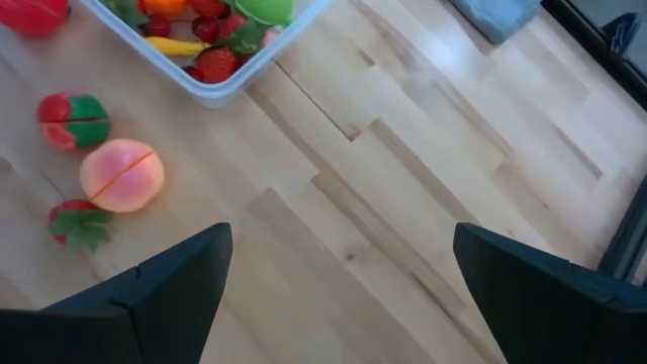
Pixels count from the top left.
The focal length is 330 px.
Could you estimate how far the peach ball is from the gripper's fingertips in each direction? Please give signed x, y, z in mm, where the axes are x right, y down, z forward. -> (-144, -22, 111)
